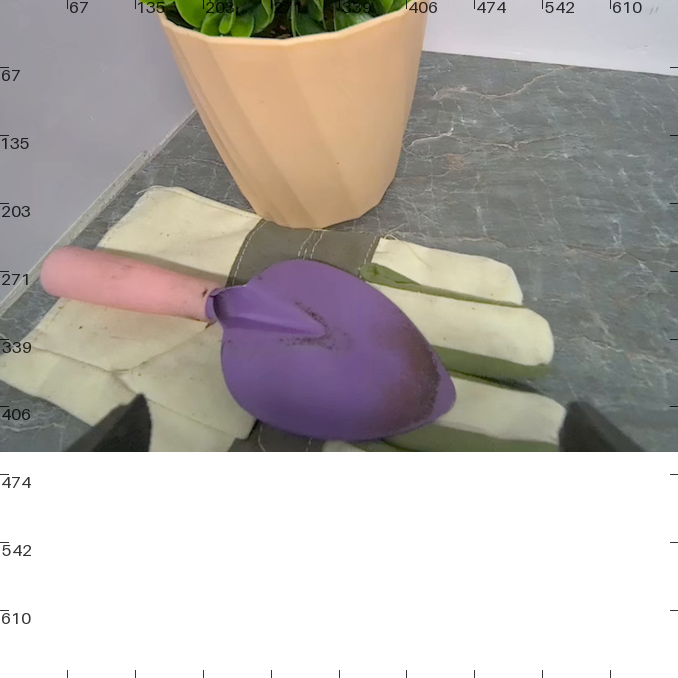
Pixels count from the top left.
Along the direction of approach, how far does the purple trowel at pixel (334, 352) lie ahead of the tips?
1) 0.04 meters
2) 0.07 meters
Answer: 2) 0.07 meters
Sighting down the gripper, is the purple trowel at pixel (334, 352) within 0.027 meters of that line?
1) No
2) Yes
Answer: 1) No
